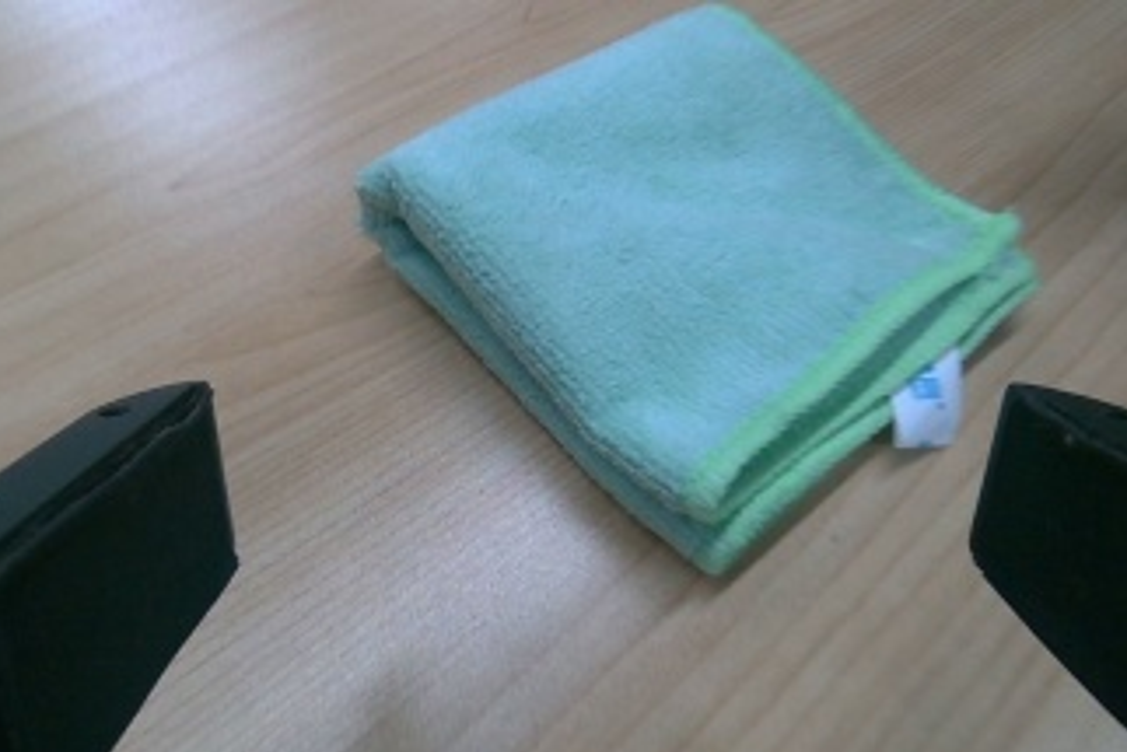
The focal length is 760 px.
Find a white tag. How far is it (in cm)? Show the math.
Position in the image: (925, 403)
Edges: (927, 369), (927, 445)
Size in pixels = 445 - 369 = 76 px
Actual size ≈ 1.7 cm
Distance from the camera = focal length × actual size / size in pixels = 760 × 1.7 / 76 = 17.0 cm
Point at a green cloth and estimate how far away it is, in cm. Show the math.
Position in the image: (694, 260)
Edges: (546, 78), (880, 427)
Size in pixels = √((880 - 546)² + (427 - 78)²) = 483 px
Actual size ≈ 11.5 cm
Distance from the camera = focal length × actual size / size in pixels = 760 × 11.5 / 483 = 18.1 cm
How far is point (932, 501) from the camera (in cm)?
16.9
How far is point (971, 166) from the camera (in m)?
0.223
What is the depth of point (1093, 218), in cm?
21.4
